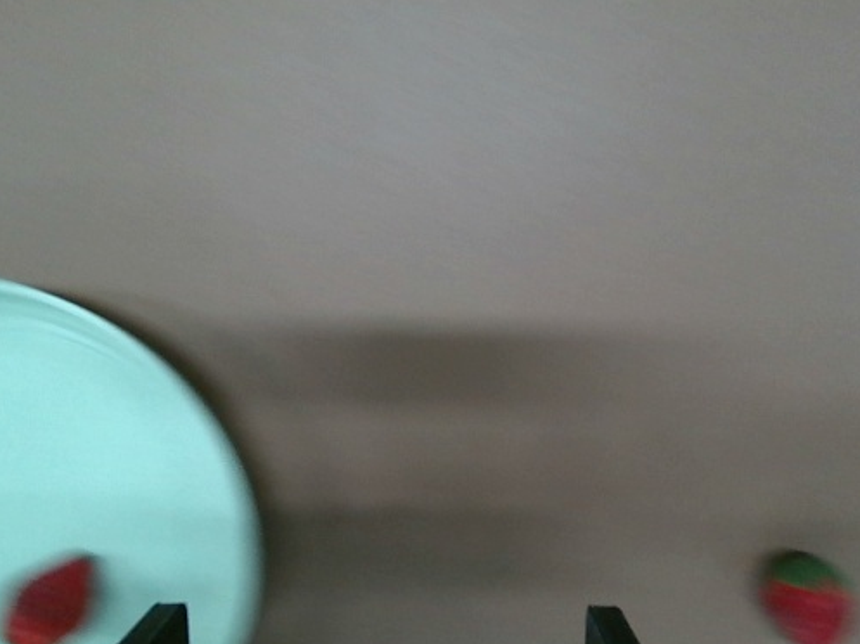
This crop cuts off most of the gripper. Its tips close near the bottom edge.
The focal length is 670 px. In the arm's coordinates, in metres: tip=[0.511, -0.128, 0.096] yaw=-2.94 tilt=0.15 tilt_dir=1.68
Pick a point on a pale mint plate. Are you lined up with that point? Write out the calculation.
Pale mint plate: at (38, 440)
Spot straight below the gripper: (408, 460)
Gap right in the image ≈ -0.144 m
Gap up in the image ≈ 0.012 m
Image right, in the arm's axes = (cos(yaw), sin(yaw)) = (cos(-2.94), sin(-2.94)) = (-0.980, -0.200)
Image up, in the arm's axes = (-sin(yaw), cos(yaw)) = (0.200, -0.980)
Move = gap right × image right + gap up × image up = -0.144 × (-0.980, -0.200) + 0.012 × (0.200, -0.980) = (0.144, 0.017) m
Target = tip + move = (0.511, -0.128) + (0.144, 0.017) = (0.655, -0.111) m
Distance to move = √(0.144² + 0.017²) = 0.145 m
Lined up (within 0.02 m)? 0.145 ≥ 0.02, so no
